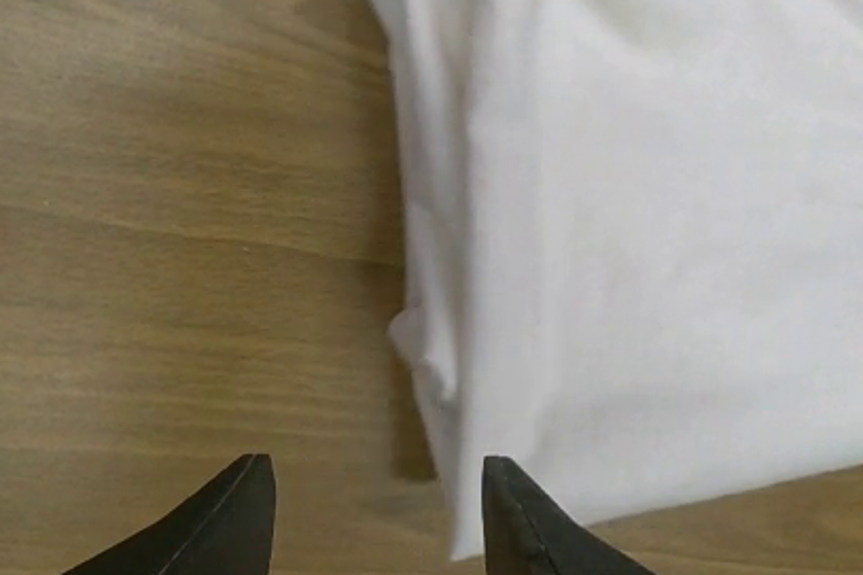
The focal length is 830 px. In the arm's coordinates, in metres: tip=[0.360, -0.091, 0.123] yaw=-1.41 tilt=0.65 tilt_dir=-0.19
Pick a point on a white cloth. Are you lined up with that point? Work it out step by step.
White cloth: at (736, 232)
Where the gripper would land if lowered straight down: (299, 338)
Gap right in the image ≈ 0.125 m
Gap up in the image ≈ 0.031 m
Image right, in the arm's axes = (cos(yaw), sin(yaw)) = (cos(-1.41), sin(-1.41)) = (0.160, -0.987)
Image up, in the arm's axes = (-sin(yaw), cos(yaw)) = (0.987, 0.160)
Move = gap right × image right + gap up × image up = 0.125 × (0.160, -0.987) + 0.031 × (0.987, 0.160) = (0.051, -0.118) m
Target = tip + move = (0.360, -0.091) + (0.051, -0.118) = (0.411, -0.209) m
Distance to move = √(0.051² + (-0.118)²) = 0.129 m
Lined up (within 0.02 m)? 0.129 ≥ 0.02, so no
